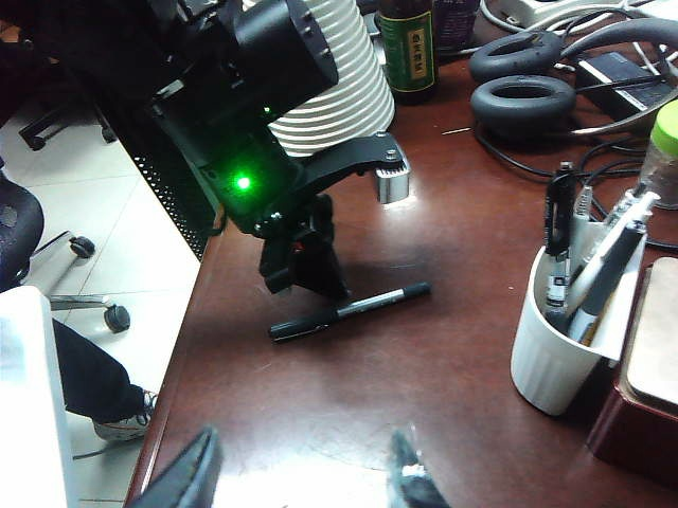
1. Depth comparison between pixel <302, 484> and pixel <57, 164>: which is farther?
Pixel <57, 164>
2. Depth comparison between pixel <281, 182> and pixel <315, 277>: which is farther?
Pixel <315, 277>
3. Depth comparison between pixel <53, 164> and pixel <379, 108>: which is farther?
Pixel <53, 164>
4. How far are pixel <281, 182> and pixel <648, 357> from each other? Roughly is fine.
0.23 meters
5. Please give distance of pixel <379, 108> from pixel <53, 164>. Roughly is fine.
2.24 meters
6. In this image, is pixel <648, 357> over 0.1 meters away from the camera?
Yes
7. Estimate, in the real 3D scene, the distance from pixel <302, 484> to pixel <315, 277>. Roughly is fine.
0.14 meters
